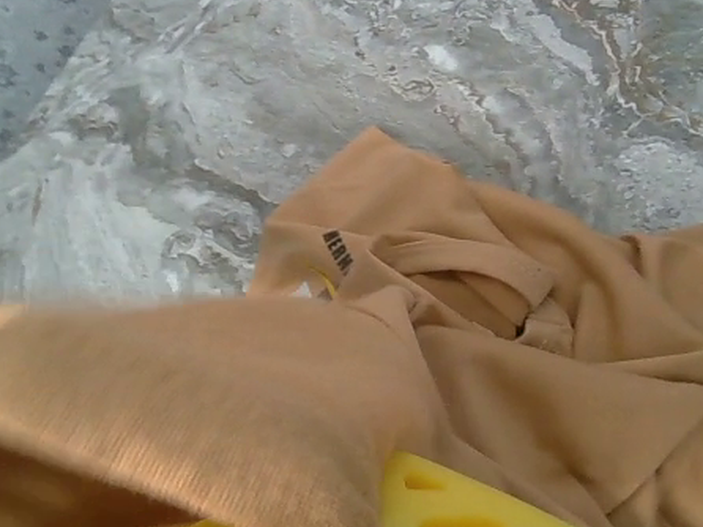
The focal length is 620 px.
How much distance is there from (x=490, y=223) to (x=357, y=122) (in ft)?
0.498

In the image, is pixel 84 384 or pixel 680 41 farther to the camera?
pixel 680 41

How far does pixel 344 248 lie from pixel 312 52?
215 mm

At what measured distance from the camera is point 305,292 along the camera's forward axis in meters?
0.309

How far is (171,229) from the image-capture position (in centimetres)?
43.0

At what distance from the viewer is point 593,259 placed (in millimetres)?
235

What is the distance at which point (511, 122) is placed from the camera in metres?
0.331

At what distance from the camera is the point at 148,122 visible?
1.652 feet

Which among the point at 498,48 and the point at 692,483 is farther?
the point at 498,48

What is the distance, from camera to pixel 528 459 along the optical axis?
0.665 feet

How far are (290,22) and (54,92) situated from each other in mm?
287

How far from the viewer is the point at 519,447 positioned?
20.4 centimetres

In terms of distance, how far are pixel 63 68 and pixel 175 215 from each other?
0.304m

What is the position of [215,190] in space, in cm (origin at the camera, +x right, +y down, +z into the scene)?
(-9.4, -5.1, 42.6)

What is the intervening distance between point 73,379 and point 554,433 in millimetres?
178

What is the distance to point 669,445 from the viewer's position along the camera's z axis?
202 mm

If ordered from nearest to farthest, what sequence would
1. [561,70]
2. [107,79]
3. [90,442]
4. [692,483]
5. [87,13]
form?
1. [90,442]
2. [692,483]
3. [561,70]
4. [107,79]
5. [87,13]

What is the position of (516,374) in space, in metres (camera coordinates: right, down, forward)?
(0.056, 0.038, 0.208)

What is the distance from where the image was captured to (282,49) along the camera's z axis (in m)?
0.460

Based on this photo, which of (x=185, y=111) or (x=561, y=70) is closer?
(x=561, y=70)

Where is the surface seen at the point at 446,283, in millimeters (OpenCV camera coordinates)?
(38, 8, 247)

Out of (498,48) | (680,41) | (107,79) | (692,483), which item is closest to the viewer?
(692,483)

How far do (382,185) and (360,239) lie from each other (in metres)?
0.034
